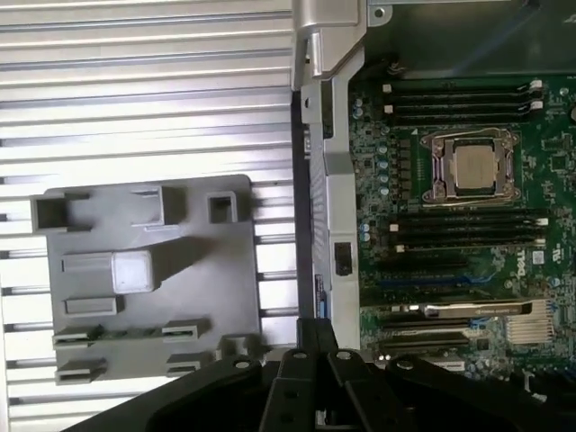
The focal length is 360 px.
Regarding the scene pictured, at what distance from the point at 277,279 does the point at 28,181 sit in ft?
0.955

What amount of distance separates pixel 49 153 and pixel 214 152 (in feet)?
0.590

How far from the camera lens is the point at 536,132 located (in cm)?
35.8

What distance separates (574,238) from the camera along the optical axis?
1.178ft

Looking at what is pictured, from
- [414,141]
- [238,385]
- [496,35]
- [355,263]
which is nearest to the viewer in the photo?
[238,385]

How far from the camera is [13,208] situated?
38.1 cm

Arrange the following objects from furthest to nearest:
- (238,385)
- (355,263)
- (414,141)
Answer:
(414,141)
(355,263)
(238,385)

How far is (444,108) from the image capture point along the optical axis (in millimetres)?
357

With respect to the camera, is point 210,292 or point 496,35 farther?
point 210,292

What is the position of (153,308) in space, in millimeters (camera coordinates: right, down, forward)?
(-141, 93, 372)

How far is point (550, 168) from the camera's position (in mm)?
358

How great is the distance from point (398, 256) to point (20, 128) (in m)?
0.426

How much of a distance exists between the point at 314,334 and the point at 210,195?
0.757 feet

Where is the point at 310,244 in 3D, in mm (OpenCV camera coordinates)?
(23, 25, 362)

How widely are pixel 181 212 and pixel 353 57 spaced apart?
0.764 ft

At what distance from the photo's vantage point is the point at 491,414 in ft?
0.260

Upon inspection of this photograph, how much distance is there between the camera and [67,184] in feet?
1.245

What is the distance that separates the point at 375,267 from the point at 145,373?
0.267m

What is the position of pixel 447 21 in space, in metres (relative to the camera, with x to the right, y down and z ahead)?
(0.111, -0.137, 0.242)

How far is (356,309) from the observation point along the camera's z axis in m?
0.209

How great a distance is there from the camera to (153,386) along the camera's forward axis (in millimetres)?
379

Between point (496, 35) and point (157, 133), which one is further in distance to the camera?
point (157, 133)

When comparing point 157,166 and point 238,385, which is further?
point 157,166
